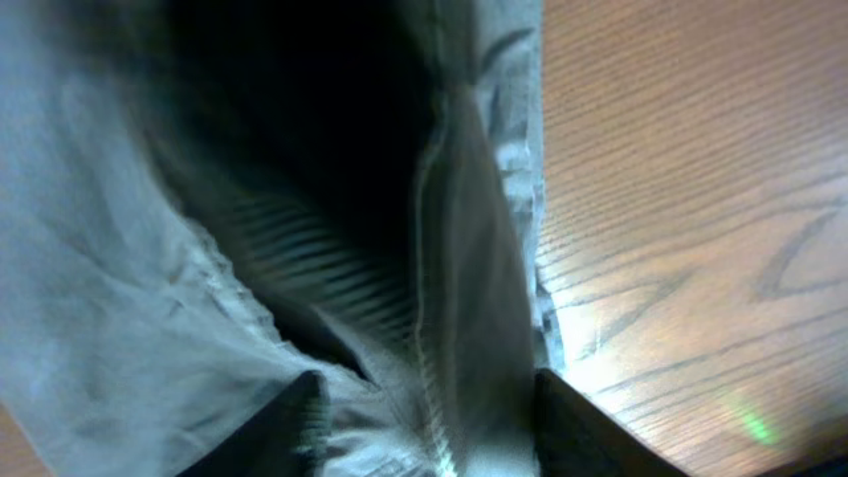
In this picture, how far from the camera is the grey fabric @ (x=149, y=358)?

approximately 199 mm

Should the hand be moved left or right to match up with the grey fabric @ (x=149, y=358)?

left

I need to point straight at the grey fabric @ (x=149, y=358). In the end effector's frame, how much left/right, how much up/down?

129 mm to the left, then 65 mm down

